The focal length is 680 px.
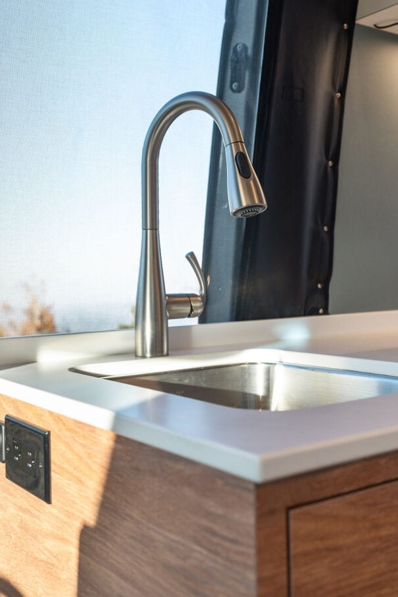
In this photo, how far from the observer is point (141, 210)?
129 centimetres

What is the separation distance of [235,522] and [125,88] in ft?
3.38

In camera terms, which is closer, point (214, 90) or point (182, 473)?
point (182, 473)

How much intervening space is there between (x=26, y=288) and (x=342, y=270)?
87 centimetres

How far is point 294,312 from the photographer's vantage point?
1.67 meters

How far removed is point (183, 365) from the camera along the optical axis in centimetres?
123

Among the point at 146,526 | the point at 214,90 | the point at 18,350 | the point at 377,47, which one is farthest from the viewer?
the point at 377,47

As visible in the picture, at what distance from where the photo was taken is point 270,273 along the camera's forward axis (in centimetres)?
164

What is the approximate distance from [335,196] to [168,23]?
0.61m

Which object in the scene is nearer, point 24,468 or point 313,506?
point 313,506

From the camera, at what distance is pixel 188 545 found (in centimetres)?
68

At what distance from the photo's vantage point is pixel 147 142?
123 cm

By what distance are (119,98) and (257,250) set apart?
477mm

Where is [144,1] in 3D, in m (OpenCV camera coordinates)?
(-0.11, -0.62, 1.43)

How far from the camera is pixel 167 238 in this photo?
148cm

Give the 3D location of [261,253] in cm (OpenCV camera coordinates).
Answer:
(15, -11, 162)

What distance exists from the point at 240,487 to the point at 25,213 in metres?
0.84

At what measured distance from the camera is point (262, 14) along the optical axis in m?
1.59

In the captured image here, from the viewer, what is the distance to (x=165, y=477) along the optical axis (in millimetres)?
714

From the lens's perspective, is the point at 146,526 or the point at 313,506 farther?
the point at 146,526

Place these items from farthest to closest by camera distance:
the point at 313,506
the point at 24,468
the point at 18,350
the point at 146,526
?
the point at 18,350
the point at 24,468
the point at 146,526
the point at 313,506

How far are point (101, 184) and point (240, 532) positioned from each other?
915 mm

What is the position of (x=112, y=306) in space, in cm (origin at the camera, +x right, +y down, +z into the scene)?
(-18, 2, 139)
